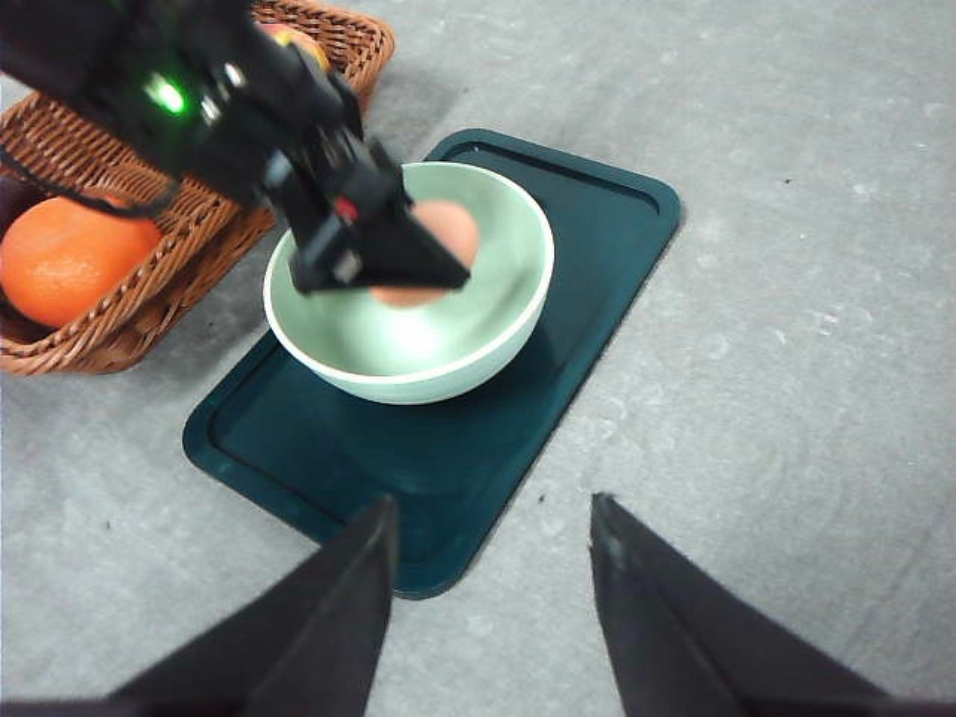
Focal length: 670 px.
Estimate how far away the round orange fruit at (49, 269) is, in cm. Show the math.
Physical size ~ 6.3 cm
Edge pixels: (14, 305), (106, 213)
Apparent size = sqrt((106 - 14)**2 + (305 - 213)**2) = 130 px
Depth = focal length * physical size / apparent size = 670 * 6.3 / 130 = 32.5 cm
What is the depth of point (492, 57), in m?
0.495
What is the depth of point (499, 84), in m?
0.476
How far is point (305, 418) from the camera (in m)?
0.339
